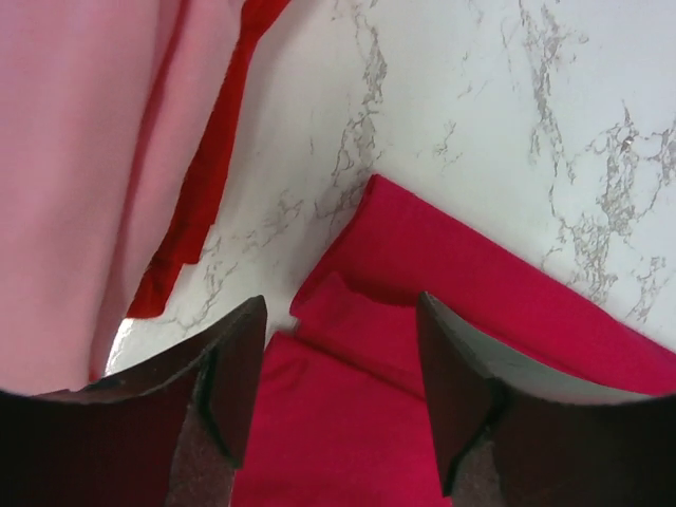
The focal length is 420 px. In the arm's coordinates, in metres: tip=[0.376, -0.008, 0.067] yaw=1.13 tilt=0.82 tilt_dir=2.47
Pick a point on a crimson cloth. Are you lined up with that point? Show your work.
Crimson cloth: at (341, 437)
Where the gripper would land if it went straight down: (316, 287)
Gap right in the picture ≈ 0.014 m
Gap up in the picture ≈ -0.082 m
Picture right, in the arm's axes = (cos(yaw), sin(yaw)) = (cos(1.13), sin(1.13)) = (0.427, 0.904)
Picture up, in the arm's axes = (-sin(yaw), cos(yaw)) = (-0.904, 0.427)
Move = gap right × picture right + gap up × picture up = 0.014 × (0.427, 0.904) + (-0.082) × (-0.904, 0.427) = (0.080, -0.022) m
Goal = tip + move = (0.376, -0.008) + (0.080, -0.022) = (0.456, -0.030) m
Distance to move = √(0.080² + (-0.022)²) = 0.083 m
Lined up (within 0.02 m)? 0.083 ≥ 0.02, so no
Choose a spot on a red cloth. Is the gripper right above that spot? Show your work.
Red cloth: at (203, 187)
Where the gripper would land if it went straight down: (316, 287)
Gap right in the picture ≈ -0.046 m
Gap up in the picture ≈ 0.043 m
Picture right, in the arm's axes = (cos(yaw), sin(yaw)) = (cos(1.13), sin(1.13)) = (0.427, 0.904)
Picture up, in the arm's axes = (-sin(yaw), cos(yaw)) = (-0.904, 0.427)
Move = gap right × picture right + gap up × picture up = -0.046 × (0.427, 0.904) + 0.043 × (-0.904, 0.427) = (-0.059, -0.023) m
Goal = tip + move = (0.376, -0.008) + (-0.059, -0.023) = (0.317, -0.031) m
Distance to move = √((-0.059)² + (-0.023)²) = 0.063 m
Lined up (within 0.02 m)? 0.063 ≥ 0.02, so no
